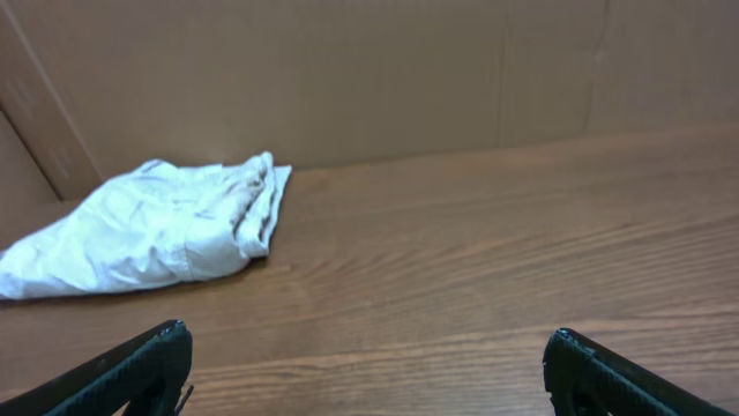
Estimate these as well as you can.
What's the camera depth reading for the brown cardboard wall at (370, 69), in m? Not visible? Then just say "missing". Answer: From the viewpoint of this photo, the brown cardboard wall at (370, 69) is 0.554 metres away.
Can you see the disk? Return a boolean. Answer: False
